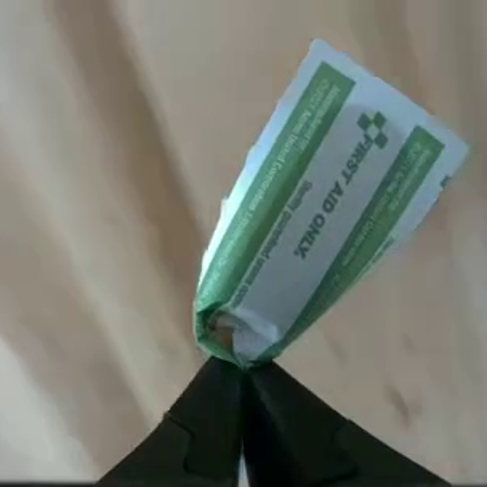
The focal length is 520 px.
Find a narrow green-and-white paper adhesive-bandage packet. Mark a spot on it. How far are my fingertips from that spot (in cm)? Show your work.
Where the fingertips would meet: at (247, 383), depth: about 11.0 cm
Narrow green-and-white paper adhesive-bandage packet: at (353, 160), depth: about 8.0 cm
Forward = object depth - fingertip depth = 8.0 - 11.0 = -3.0 cm
Right of the fingertips: about 1.4 cm
Down from the fingertips: about -4.0 cm
Distance = sqrt(forward^2 + right^2 + down^2) = sqrt((-3.0)^2 + 1.4^2 + (-4.0)^2) = 5.2 cm
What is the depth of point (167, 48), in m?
0.115
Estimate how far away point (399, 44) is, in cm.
10.1
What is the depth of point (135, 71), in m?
0.119
